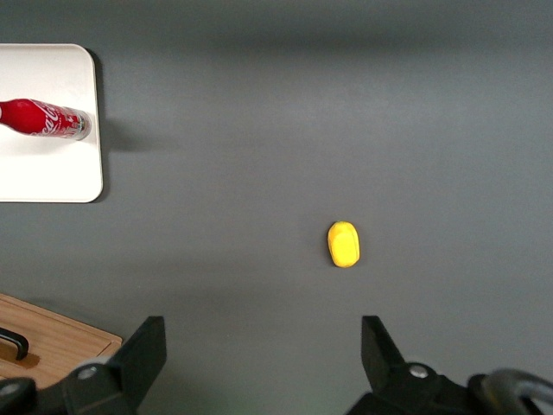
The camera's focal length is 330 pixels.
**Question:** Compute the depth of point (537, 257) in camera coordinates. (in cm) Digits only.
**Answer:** 59.4

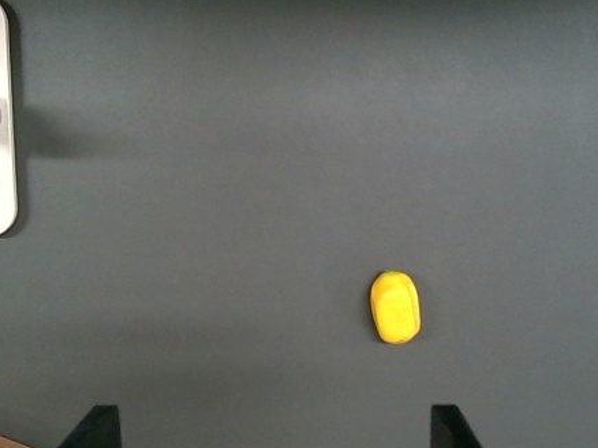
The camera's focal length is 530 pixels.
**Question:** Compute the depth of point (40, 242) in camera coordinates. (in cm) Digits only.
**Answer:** 59.9

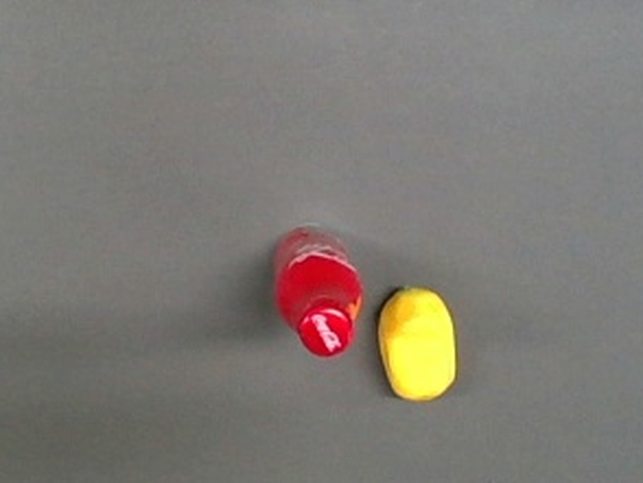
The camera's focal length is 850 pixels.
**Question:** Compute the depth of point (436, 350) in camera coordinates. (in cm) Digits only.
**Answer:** 58.3

